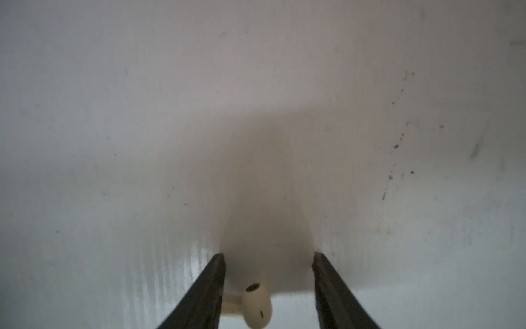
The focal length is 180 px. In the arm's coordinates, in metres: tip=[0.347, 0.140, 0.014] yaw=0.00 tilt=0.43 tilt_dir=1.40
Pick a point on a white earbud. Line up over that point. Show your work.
White earbud: at (256, 305)
Going straight down, the gripper lands at: (266, 258)
Error right in the picture ≈ -0.006 m
Error up in the picture ≈ -0.019 m
Picture right, in the arm's axes = (cos(yaw), sin(yaw)) = (cos(0.00), sin(0.00)) = (1.000, 0.000)
Picture up, in the arm's axes = (-sin(yaw), cos(yaw)) = (0.000, 1.000)
Move = error right × picture right + error up × picture up = -0.006 × (1.000, 0.000) + (-0.019) × (0.000, 1.000) = (-0.006, -0.019) m
Goal = tip + move = (0.347, 0.140) + (-0.006, -0.019) = (0.341, 0.121) m
Length of the move = √((-0.006)² + (-0.019)²) = 0.01992 m
Lined up to begin with (within 0.02 m)? 0.01992 < 0.02, so yes
